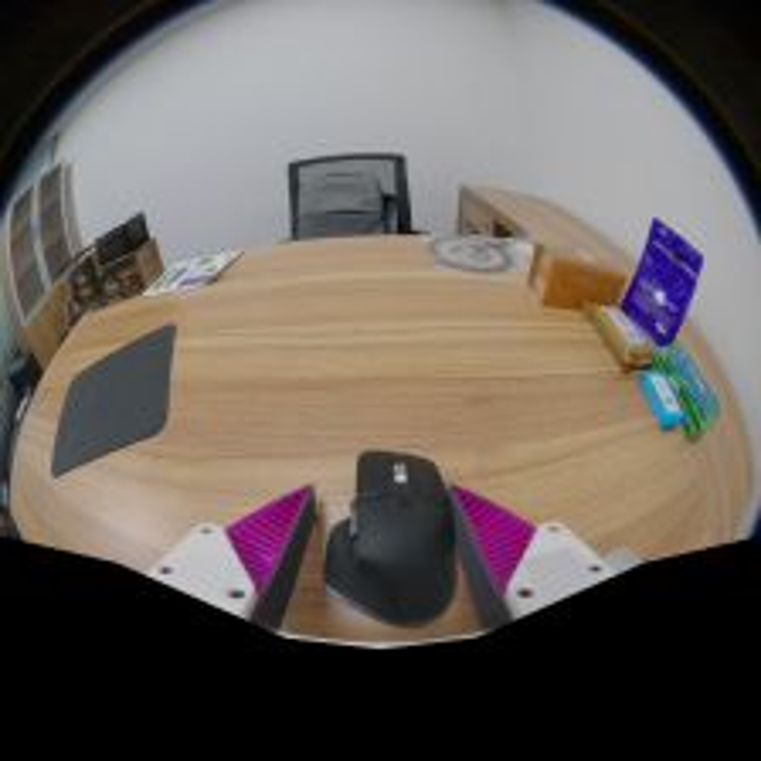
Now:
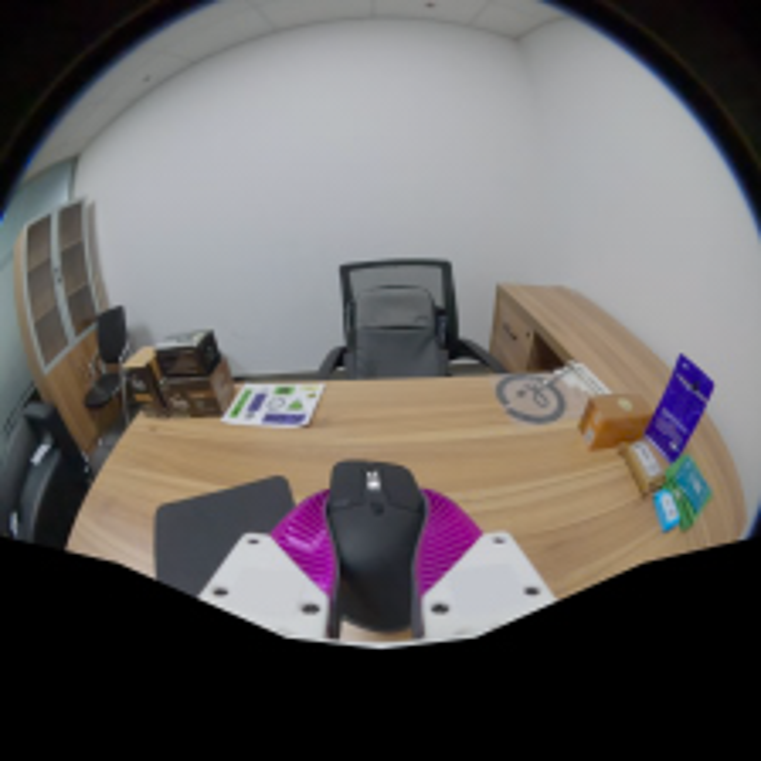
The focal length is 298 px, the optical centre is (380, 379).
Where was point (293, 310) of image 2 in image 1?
[254, 221]
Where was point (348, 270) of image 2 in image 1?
[297, 166]
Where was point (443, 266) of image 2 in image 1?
[396, 160]
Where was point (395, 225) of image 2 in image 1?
[357, 134]
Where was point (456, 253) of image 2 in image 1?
[422, 159]
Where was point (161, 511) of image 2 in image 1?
[74, 381]
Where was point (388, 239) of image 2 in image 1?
[350, 147]
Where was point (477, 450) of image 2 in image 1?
[387, 287]
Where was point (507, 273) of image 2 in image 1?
[477, 182]
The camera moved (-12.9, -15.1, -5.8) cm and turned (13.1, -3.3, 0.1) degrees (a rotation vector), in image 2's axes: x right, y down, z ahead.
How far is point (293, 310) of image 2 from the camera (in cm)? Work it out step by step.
In image 1: (254, 221)
Lens distortion: too large to triangulate
Depth by eye: about 173.5 cm
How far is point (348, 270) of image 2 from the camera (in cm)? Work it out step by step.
In image 1: (297, 166)
Lens distortion: too large to triangulate
Depth by eye: about 105.8 cm
